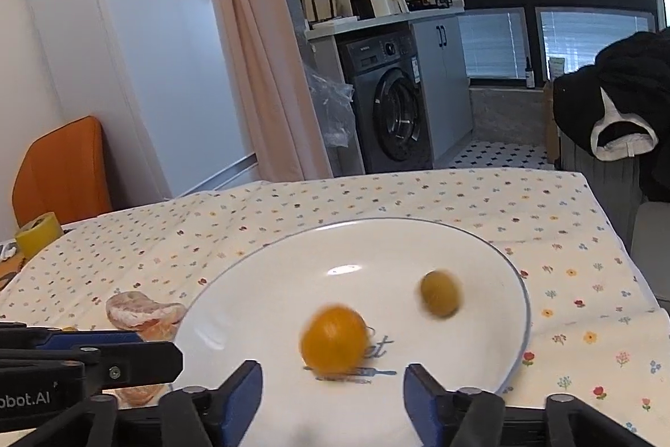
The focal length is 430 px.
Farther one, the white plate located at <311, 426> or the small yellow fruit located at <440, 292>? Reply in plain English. Checking the white plate located at <311, 426> against the small yellow fruit located at <440, 292>, the farther from the camera turns out to be the small yellow fruit.
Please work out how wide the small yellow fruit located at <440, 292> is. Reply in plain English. The real-world width of the small yellow fruit located at <440, 292> is close to 2.5 cm.
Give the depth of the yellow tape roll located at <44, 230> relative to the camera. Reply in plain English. The yellow tape roll located at <44, 230> is at a depth of 54.6 cm.
